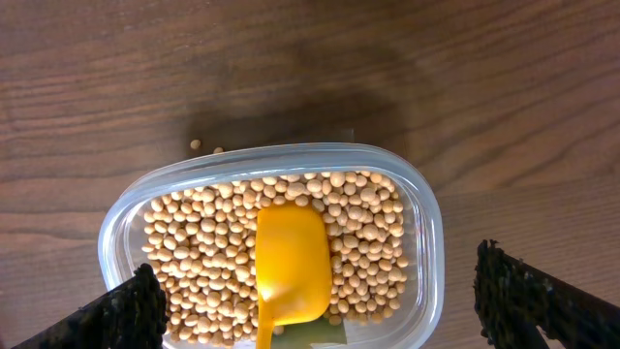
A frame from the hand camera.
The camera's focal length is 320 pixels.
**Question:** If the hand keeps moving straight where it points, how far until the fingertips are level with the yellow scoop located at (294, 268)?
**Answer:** Roughly 4.7cm ahead of the tips.

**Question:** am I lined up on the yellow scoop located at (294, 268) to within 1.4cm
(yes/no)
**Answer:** No

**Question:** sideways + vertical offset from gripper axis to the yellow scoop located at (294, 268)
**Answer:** Go 0.6cm left and 3.3cm down.

